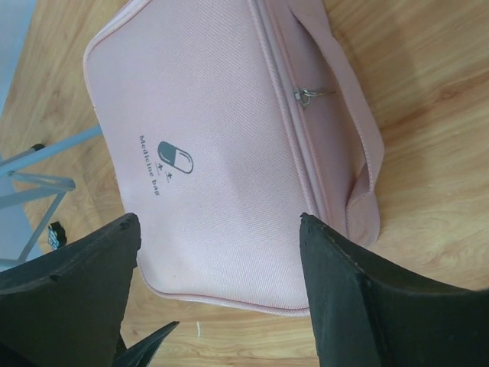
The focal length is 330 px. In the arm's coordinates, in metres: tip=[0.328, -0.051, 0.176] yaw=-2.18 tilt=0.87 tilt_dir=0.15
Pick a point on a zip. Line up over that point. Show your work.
Zip: pixel (305, 95)
Where the gripper would land: (286, 188)
Offset right in the picture ≈ 0.003 m
Offset up in the picture ≈ 0.053 m
Picture right, in the arm's axes = (cos(yaw), sin(yaw)) = (cos(-2.18), sin(-2.18)) = (-0.572, -0.820)
Picture up, in the arm's axes = (-sin(yaw), cos(yaw)) = (0.820, -0.572)
Move = offset right × picture right + offset up × picture up = 0.003 × (-0.572, -0.820) + 0.053 × (0.820, -0.572) = (0.042, -0.033) m
New position = tip + move = (0.328, -0.051) + (0.042, -0.033) = (0.370, -0.084) m
Length of the move = √(0.042² + (-0.033)²) = 0.053 m
Lined up to begin with (within 0.02 m)? 0.053 ≥ 0.02, so no
